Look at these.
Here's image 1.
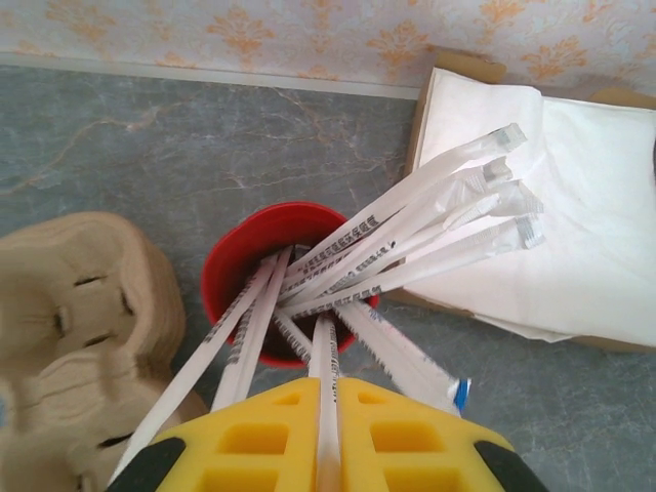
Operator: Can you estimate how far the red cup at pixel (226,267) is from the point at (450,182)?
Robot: about 14.7cm
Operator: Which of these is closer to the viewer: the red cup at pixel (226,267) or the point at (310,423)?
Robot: the point at (310,423)
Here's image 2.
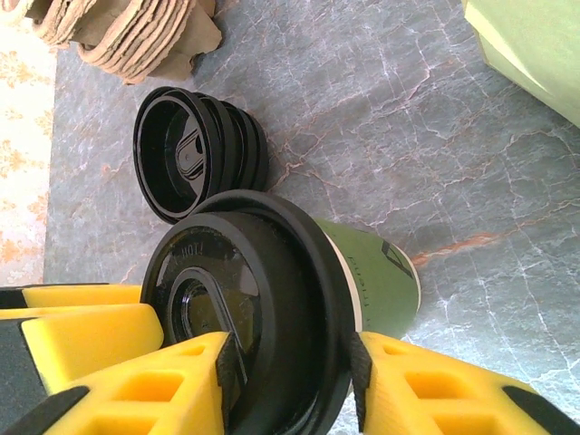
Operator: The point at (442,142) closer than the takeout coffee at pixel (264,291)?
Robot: no
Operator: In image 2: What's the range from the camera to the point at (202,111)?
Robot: about 20.6cm
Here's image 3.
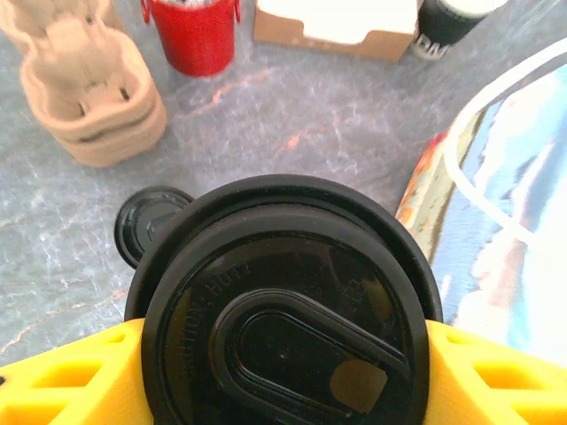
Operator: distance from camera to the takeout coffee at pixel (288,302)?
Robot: about 9.2cm
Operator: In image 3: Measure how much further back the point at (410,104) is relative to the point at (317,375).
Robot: about 38.3cm
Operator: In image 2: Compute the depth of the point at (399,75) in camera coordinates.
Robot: about 20.5cm
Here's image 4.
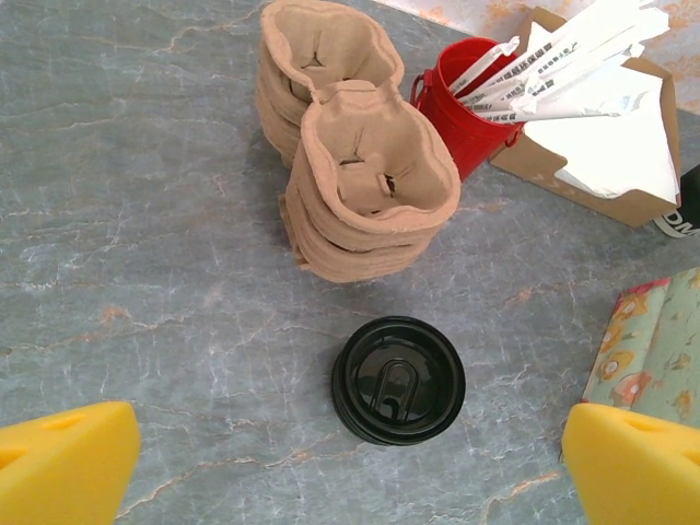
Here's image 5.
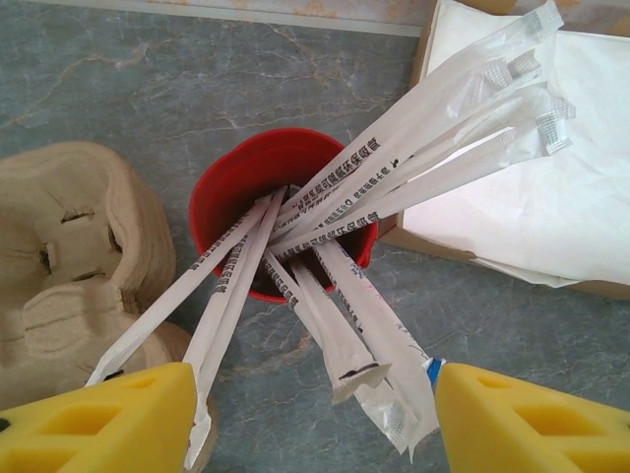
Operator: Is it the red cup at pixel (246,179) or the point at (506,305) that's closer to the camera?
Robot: the red cup at pixel (246,179)
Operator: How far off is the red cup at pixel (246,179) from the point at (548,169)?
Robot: about 22.4cm
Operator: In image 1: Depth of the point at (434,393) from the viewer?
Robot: about 15.0cm
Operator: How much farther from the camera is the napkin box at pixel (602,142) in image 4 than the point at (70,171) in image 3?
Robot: 8.2cm
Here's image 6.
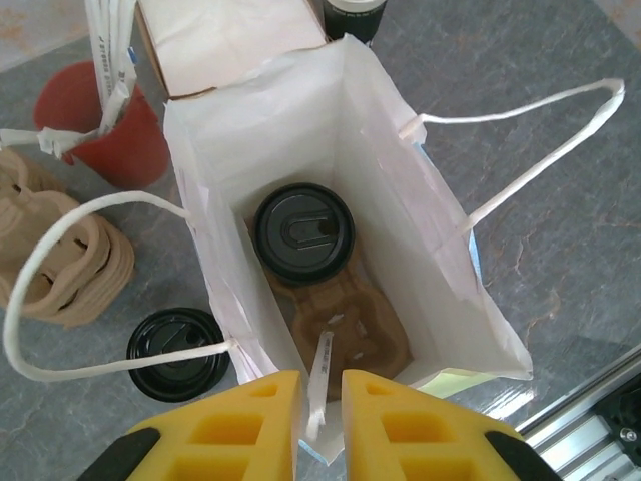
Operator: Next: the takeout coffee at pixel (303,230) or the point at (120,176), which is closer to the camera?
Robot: the takeout coffee at pixel (303,230)
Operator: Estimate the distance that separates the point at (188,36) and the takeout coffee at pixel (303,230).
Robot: about 33.0cm
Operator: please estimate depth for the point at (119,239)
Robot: about 38.6cm
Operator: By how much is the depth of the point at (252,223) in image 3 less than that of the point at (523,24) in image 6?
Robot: 46.5cm
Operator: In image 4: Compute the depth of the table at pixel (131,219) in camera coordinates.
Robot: about 35.7cm
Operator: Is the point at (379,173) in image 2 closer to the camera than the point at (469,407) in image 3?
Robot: no
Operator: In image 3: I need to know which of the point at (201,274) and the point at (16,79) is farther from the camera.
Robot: the point at (16,79)
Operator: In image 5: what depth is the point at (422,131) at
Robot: about 15.0cm
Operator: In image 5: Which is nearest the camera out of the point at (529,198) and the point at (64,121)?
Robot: the point at (529,198)
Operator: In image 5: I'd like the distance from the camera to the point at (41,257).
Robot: about 24.8cm
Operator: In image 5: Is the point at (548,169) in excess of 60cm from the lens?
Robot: no
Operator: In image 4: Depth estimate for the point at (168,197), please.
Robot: about 37.2cm
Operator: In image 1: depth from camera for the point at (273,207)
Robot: about 23.5cm
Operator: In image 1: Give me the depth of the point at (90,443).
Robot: about 23.9cm
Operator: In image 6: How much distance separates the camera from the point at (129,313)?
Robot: about 44.7cm
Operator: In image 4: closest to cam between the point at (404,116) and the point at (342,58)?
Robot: the point at (404,116)
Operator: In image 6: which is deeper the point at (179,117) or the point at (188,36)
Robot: the point at (188,36)
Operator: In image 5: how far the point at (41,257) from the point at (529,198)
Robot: about 33.9cm
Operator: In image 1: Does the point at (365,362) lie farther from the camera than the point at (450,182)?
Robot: yes
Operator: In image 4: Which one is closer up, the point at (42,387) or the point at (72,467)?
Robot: the point at (72,467)
